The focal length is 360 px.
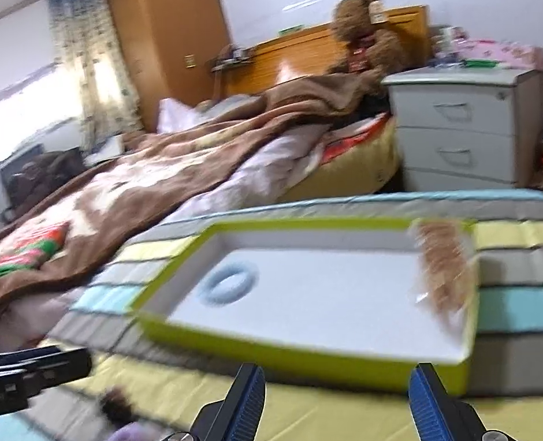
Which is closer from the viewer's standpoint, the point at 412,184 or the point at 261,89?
the point at 412,184

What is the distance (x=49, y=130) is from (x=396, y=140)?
259.5 centimetres

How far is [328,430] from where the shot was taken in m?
0.175

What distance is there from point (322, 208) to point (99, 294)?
0.308 metres

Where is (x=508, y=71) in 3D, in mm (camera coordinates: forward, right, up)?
(827, 668, 488)

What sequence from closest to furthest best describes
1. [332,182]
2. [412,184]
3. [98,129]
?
[332,182] → [412,184] → [98,129]

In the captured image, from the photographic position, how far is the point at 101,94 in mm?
2522

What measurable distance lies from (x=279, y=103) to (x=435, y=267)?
1.161 meters

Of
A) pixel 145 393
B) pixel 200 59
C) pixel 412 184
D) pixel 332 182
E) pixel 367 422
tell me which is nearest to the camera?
pixel 367 422

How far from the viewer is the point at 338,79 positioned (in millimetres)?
1221

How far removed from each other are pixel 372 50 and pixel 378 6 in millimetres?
190

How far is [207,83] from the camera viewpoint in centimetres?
226.3

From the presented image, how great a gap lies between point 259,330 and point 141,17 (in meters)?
2.434

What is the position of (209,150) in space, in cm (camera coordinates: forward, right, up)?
(128.2, -22.9, 26.0)

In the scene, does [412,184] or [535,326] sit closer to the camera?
[535,326]

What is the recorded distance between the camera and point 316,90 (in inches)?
46.82

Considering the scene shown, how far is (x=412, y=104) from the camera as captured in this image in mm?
970

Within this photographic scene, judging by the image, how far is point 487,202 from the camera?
0.342 m

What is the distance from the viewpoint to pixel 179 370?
0.257m

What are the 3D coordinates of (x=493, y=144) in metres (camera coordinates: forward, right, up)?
(0.829, 0.590, 0.237)

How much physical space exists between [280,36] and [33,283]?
1.741m

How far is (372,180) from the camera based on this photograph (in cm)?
105.8

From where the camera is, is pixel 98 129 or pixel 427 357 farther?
pixel 98 129
